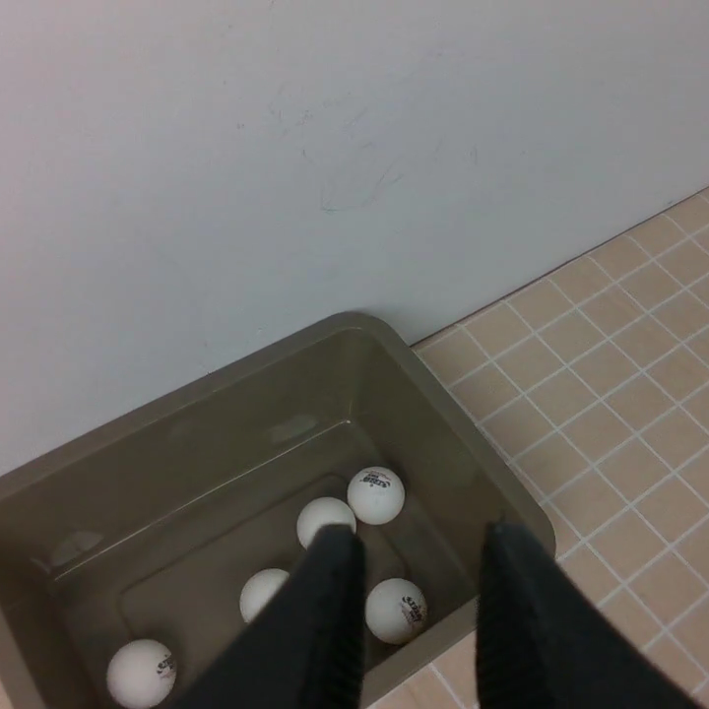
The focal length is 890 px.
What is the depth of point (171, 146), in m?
0.42
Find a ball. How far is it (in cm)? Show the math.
Pixel: (141, 666)
Edge pixels: (106, 674), (175, 674)
Size in the image = 175 - 106 = 69 px
Actual size ≈ 4.0 cm
Depth = focal length × actual size / size in the image = 890 × 4.0 / 69 = 51.6 cm
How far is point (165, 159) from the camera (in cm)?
42.9
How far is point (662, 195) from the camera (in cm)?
80.8
